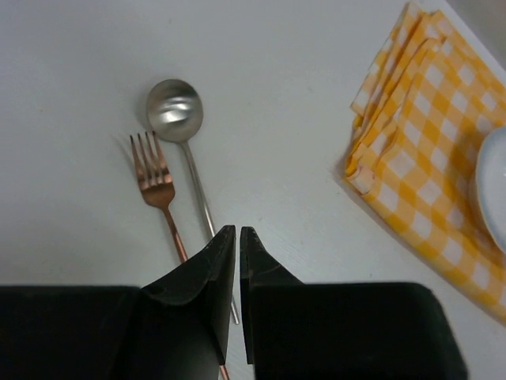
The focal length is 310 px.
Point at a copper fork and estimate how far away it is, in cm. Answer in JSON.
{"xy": [156, 189], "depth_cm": 25.0}
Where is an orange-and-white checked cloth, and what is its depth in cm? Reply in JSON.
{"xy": [428, 104], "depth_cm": 37.8}
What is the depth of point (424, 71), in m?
0.385
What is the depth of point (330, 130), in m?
0.331
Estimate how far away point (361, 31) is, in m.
0.374
